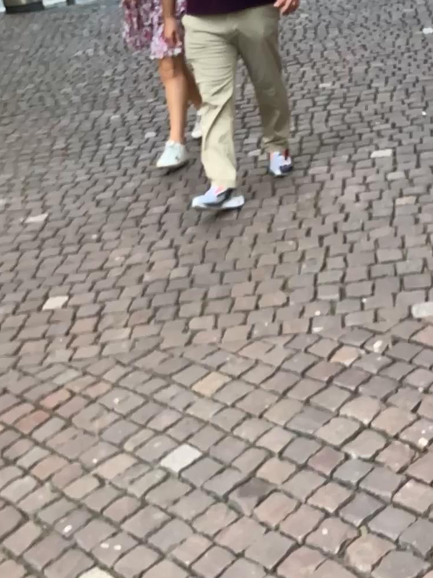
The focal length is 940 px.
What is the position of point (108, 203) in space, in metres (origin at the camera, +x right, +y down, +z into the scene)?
(-0.53, -0.42, 4.69)

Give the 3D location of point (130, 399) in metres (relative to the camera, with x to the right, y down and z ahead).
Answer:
(-0.26, 0.34, 2.93)

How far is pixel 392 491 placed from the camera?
7.32 feet

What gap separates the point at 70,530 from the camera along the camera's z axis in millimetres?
2408

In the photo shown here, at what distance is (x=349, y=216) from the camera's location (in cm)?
385

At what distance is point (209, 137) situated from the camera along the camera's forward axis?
4.69m

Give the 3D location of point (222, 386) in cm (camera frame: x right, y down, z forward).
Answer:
(2, 30, 287)

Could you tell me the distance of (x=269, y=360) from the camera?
9.63 ft

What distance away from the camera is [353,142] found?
4599 mm

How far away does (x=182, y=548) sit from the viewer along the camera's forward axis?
7.33ft

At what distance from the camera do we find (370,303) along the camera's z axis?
3.12m

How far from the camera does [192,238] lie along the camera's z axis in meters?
4.04
